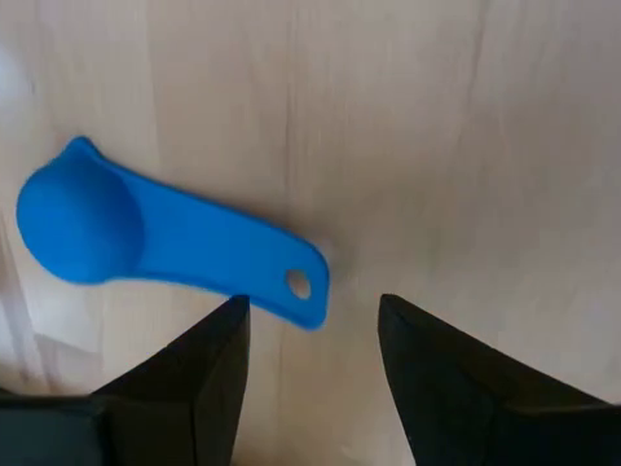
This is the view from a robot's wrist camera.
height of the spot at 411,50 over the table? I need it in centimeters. Its height is 0.0 cm.
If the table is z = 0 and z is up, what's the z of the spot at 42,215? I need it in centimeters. It's 2.1 cm up.
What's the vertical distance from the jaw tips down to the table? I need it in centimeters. I'd estimate 2.4 cm.
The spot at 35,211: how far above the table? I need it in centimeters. Its height is 2.1 cm.
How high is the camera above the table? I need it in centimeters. It's 11.2 cm up.
